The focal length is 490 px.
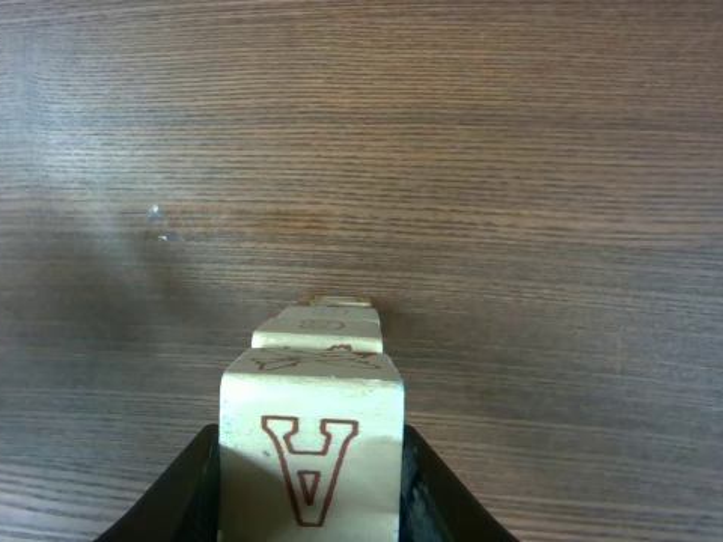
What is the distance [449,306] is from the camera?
232mm

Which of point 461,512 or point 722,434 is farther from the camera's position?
point 722,434

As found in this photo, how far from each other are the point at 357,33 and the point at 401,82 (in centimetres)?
3.1

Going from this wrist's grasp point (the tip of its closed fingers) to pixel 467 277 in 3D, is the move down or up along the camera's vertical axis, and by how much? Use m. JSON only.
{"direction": "up", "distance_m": 0.031}

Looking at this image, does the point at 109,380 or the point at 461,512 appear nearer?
the point at 461,512

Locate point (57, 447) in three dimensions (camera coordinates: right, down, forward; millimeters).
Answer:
(-153, 90, 231)

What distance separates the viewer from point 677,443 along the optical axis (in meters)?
0.237

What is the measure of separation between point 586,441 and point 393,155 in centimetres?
15.9

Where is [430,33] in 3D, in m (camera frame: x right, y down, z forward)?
(0.031, -0.109, 0.228)

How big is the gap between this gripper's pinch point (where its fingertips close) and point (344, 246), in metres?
0.144

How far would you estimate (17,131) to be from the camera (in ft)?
0.741

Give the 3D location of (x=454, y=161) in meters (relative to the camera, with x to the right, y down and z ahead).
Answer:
(0.042, -0.050, 0.230)

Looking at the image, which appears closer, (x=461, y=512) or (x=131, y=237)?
(x=461, y=512)

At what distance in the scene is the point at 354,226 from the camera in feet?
0.756

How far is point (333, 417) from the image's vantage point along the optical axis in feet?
0.272

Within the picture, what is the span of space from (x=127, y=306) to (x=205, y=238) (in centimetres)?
5.2

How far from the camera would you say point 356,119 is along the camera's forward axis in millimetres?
229

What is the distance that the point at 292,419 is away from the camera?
0.271 feet

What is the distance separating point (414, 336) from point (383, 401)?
0.151 metres

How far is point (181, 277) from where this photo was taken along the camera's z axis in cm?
23.0

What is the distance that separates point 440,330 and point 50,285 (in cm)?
19.3

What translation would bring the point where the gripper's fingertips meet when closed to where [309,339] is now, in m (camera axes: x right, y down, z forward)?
(-0.002, -0.019, 0.019)

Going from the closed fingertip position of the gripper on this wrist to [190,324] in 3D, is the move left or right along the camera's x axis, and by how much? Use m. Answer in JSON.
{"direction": "left", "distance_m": 0.073}

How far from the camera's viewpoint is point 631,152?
0.232m

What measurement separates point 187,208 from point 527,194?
0.523ft
